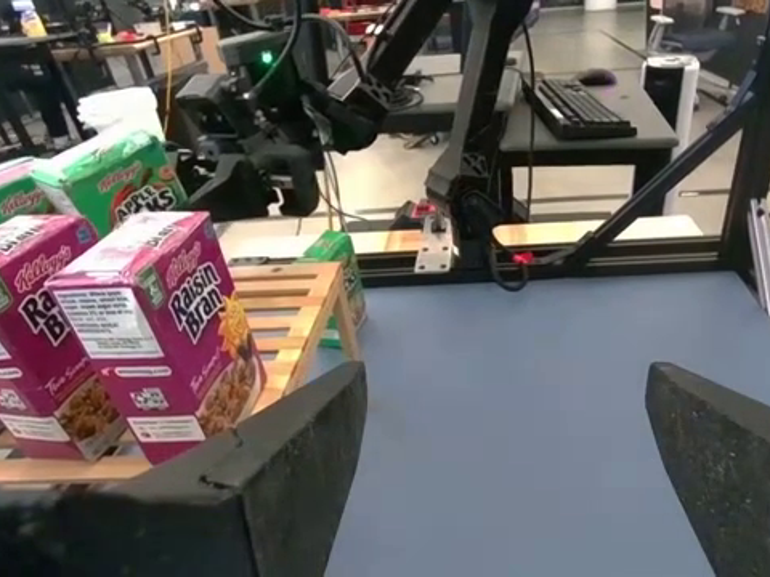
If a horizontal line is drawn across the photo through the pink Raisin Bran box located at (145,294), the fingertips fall below it.
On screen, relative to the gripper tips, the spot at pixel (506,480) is lower.
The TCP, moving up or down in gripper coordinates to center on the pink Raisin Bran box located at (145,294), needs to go 2.1 centimeters down.
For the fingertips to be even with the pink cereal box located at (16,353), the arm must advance 12.4 centimeters.
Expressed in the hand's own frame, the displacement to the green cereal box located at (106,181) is 25.5 centimeters left, 0.7 centimeters up and 26.0 centimeters forward.
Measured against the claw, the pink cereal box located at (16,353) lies left.
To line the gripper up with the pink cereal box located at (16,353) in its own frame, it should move 22.4 centimeters left and 5.5 centimeters down.
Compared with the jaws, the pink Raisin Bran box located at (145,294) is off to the left.
